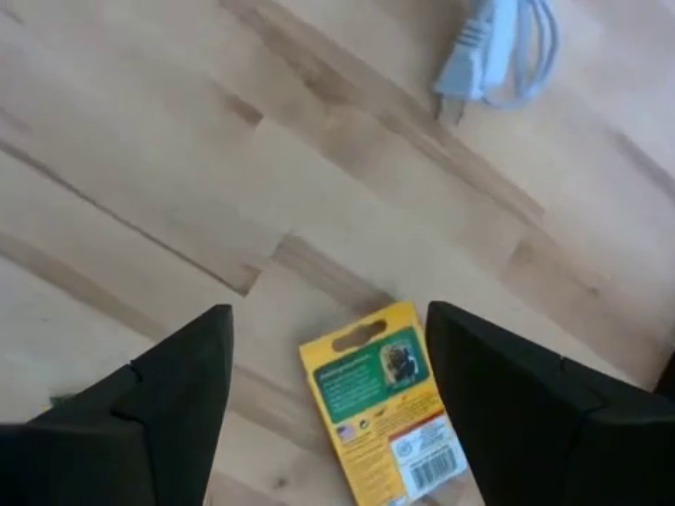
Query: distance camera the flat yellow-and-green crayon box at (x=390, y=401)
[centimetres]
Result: approximately 26.1 cm
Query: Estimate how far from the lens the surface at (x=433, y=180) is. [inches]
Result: approximately 10.8 in
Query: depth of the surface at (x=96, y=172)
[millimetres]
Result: approximately 218 mm
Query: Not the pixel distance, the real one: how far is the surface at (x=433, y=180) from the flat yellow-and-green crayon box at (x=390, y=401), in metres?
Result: approximately 0.129 m
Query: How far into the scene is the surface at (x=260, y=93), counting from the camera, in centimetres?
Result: approximately 24.1 cm
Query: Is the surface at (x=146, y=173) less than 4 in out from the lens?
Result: no
